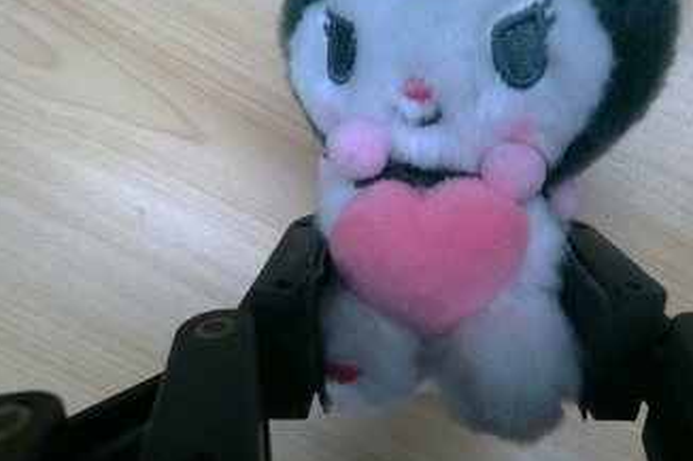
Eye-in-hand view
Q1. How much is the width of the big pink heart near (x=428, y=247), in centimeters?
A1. 2.6 cm

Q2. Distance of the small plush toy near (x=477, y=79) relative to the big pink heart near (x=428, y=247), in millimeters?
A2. 24 mm

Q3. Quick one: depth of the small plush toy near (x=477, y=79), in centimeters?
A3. 6.3 cm

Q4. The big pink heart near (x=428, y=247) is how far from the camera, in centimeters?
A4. 6.5 cm

